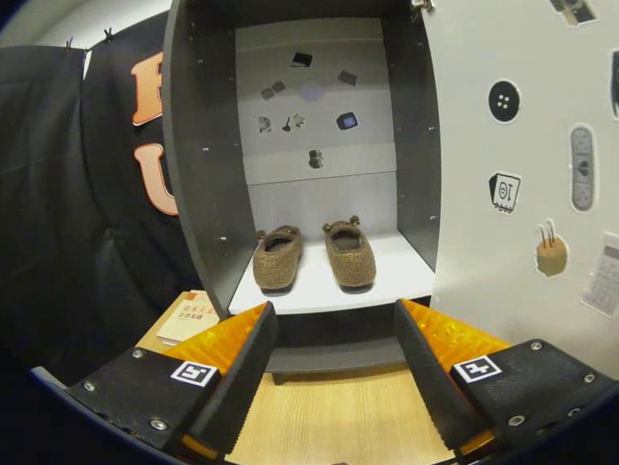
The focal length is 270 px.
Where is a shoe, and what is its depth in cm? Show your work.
Pixel: (352, 260)
Edge pixels: (329, 259), (370, 247)
Size in pixels = sqrt((370 - 329)^2 + (259 - 247)^2) = 43 px
True size: about 6.8 cm
Depth = focal length * true size / size in pixels = 270 * 6.8 / 43 = 42.7 cm
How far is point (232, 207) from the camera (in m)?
0.467
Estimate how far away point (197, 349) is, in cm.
8.7
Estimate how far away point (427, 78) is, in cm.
35.0
